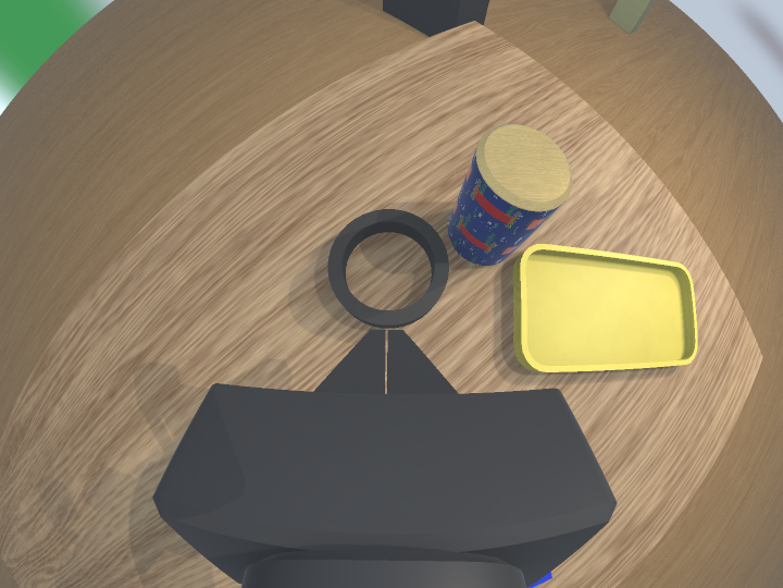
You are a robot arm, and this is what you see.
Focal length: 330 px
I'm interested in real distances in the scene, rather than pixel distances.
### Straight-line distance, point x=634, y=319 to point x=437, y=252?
22 cm

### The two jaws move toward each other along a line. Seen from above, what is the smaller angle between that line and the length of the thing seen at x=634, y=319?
2 deg

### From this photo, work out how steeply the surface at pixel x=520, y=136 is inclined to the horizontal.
0 deg

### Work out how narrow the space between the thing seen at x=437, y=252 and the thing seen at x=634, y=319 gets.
6 cm

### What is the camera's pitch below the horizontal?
78 deg

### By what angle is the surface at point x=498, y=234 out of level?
90 deg

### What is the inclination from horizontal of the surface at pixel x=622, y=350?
0 deg

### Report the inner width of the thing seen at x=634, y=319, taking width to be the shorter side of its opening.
10 cm

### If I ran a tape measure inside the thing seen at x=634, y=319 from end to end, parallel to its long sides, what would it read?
23 cm

